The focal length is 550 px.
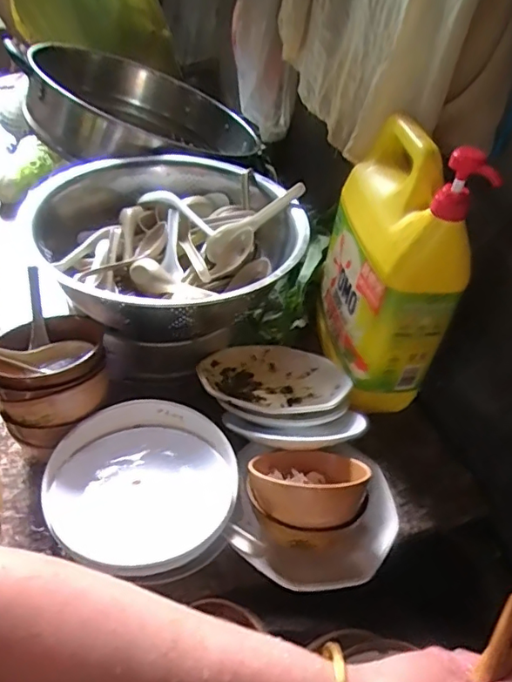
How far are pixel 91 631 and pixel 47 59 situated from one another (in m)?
0.960

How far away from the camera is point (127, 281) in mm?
672

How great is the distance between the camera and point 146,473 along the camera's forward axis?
1.709 feet

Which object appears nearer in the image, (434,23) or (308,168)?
(434,23)

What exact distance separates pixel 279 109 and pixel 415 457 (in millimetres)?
670

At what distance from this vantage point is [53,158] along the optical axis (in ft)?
3.138

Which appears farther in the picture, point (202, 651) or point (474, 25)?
point (474, 25)

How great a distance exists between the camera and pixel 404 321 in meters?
0.579

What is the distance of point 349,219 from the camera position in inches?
25.63

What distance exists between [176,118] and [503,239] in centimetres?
73.3

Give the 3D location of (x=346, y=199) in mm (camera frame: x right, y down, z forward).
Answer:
(111, -173, 670)

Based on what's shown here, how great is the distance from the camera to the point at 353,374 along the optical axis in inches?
25.22

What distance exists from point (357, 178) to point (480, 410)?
0.308m

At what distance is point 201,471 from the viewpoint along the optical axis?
0.530m

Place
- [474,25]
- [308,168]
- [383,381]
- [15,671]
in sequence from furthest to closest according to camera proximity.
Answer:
[308,168]
[383,381]
[474,25]
[15,671]

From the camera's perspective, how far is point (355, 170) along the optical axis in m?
0.669

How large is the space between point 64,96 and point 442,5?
537 millimetres

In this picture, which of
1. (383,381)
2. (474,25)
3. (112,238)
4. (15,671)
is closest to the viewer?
(15,671)

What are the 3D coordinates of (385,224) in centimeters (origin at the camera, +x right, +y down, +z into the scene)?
(13.5, -12.2, 57.3)

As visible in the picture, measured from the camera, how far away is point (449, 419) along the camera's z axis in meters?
0.665

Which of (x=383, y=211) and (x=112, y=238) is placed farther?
(x=112, y=238)

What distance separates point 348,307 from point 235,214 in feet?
0.786

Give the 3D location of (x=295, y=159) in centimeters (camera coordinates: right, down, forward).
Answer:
(7.6, -34.7, 104.4)
